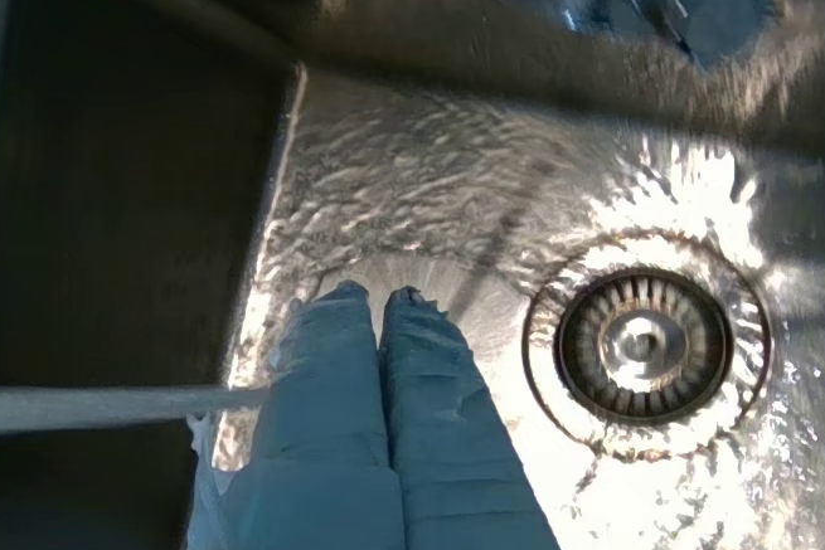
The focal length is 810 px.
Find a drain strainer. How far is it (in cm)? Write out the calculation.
Position in the image: (645, 331)
Opposite edges: (551, 416), (742, 279)
Apparent size = sqrt((742 - 551)**2 + (416 - 279)**2) = 235 px
Actual size ~ 11.4 cm
Depth = focal length * actual size / apparent size = 810 * 11.4 / 235 = 39.3 cm
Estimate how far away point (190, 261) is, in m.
0.468
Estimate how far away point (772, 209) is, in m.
0.382
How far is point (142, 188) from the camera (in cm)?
42.2
